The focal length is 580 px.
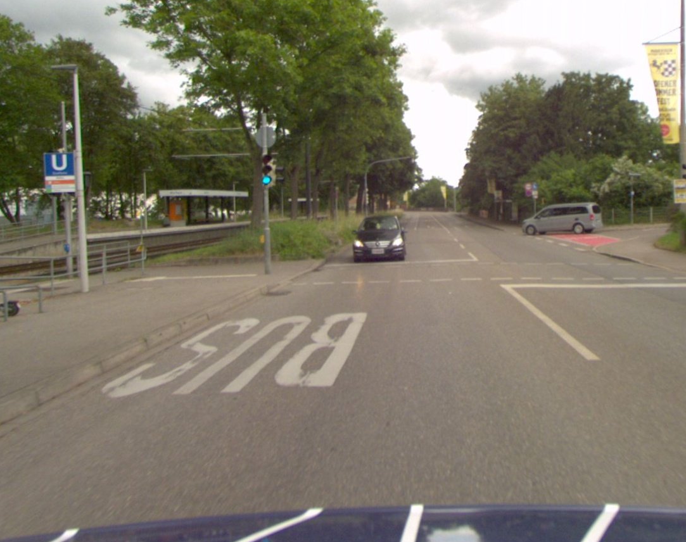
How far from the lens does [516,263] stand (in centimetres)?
1820

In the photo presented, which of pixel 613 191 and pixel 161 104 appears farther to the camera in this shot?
pixel 161 104

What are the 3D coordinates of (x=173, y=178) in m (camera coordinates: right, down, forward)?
(-14.17, -8.13, 51.72)

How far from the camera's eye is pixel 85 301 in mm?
13552

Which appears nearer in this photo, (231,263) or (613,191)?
(231,263)

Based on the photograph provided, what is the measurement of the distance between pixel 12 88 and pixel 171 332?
82.3ft

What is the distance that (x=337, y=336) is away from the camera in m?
8.25

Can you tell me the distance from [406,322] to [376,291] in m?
3.84

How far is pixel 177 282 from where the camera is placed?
53.4 ft

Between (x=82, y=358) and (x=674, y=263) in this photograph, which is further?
(x=674, y=263)

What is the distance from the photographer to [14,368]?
7.04 m

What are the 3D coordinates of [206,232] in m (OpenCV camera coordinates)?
(-10.37, -3.27, 47.71)

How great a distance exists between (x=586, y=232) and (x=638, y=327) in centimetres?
2844

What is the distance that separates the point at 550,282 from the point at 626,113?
4615 cm

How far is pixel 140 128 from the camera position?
4509 cm

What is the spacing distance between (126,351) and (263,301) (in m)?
4.86

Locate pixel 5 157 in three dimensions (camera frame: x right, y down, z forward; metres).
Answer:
(-16.50, -5.79, 30.98)

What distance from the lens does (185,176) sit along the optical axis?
52.3m

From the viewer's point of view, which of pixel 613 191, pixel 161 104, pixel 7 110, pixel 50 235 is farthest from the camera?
pixel 161 104

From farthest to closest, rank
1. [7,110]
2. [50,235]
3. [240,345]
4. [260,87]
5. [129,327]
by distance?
[50,235]
[7,110]
[260,87]
[129,327]
[240,345]

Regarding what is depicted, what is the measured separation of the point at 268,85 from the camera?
17728 mm

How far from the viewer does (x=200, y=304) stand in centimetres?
1136

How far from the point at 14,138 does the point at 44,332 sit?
80.9 feet
